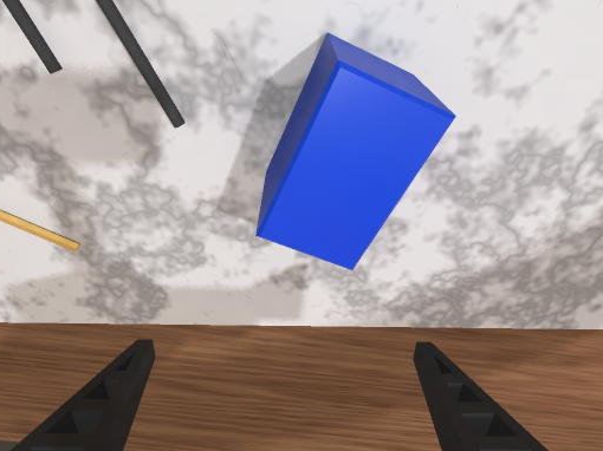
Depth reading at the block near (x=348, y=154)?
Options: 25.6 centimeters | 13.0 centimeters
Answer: 13.0 centimeters
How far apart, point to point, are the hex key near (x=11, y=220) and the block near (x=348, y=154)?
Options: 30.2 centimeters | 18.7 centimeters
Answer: 18.7 centimeters
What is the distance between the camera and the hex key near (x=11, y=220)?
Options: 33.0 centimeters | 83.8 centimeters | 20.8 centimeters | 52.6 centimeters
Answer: 20.8 centimeters
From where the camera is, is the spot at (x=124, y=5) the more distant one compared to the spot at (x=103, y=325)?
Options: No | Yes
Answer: No
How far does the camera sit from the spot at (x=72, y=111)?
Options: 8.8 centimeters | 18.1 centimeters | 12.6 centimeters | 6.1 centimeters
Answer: 18.1 centimeters
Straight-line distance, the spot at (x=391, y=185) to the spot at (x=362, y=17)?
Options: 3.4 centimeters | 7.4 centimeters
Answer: 7.4 centimeters
